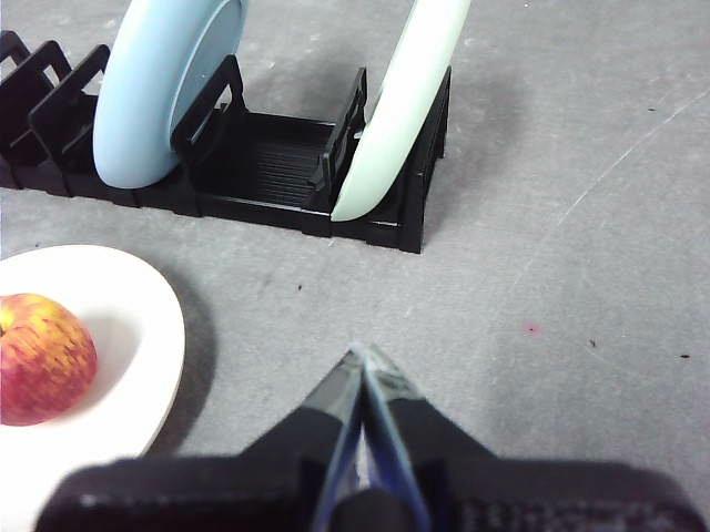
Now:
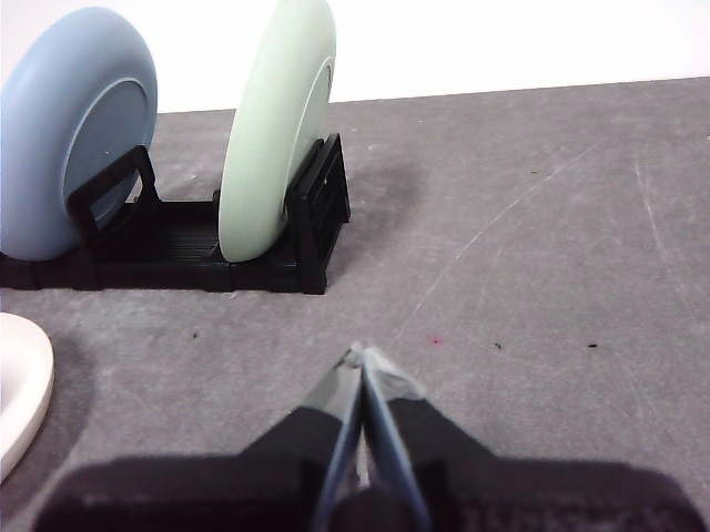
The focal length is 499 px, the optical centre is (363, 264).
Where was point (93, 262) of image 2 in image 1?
[194, 193]
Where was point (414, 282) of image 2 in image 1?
[512, 251]
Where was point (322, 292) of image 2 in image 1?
[419, 251]
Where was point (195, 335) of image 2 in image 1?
[300, 287]
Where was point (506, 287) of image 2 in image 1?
[607, 272]
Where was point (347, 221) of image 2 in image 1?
[442, 156]
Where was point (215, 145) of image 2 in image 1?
[291, 17]
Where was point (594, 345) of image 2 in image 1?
[686, 355]
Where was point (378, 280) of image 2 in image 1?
[475, 244]
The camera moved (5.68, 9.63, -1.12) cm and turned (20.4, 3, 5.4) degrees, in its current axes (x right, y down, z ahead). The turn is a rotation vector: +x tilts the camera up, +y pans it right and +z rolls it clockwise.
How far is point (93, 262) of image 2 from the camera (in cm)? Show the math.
Match in image 1: (194, 193)
Lens distortion: small
Corrected for the turn = (194, 193) rotated by (-20.4, -3, -5.4) degrees = (163, 391)
Parallax in y = 391 - 262 = 129 px
Pixels from centre = 391 - 264 = 127 px
Depth = (focal length × move down - pixels from centre × move ahead) / parallax = (499 × 9.63 - 127 × (-1.12)) / 129 = (4805.37 - (-142.24)) / 129 = 4947.61 / 129 = 38.4 cm
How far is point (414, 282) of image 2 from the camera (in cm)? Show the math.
Match in image 1: (512, 251)
Lens distortion: small
Corrected for the turn = (512, 251) rotated by (-20.4, -3, -5.4) degrees = (497, 420)
Parallax in y = 420 - 282 = 138 px
Pixels from centre = 420 - 264 = 156 px
Depth = (focal length × move down - pixels from centre × move ahead) / parallax = (499 × 9.63 - 156 × (-1.12)) / 138 = (4805.37 - (-174.72)) / 138 = 4980.09 / 138 = 36.1 cm
